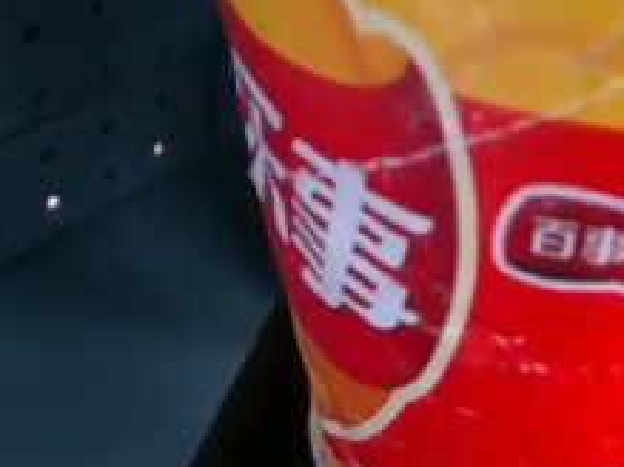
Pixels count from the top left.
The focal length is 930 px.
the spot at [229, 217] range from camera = 0.39 meters.
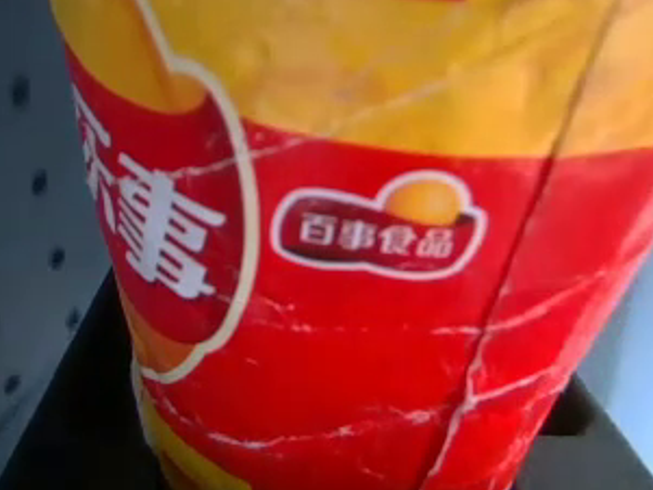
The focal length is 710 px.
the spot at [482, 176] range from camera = 0.05 meters.
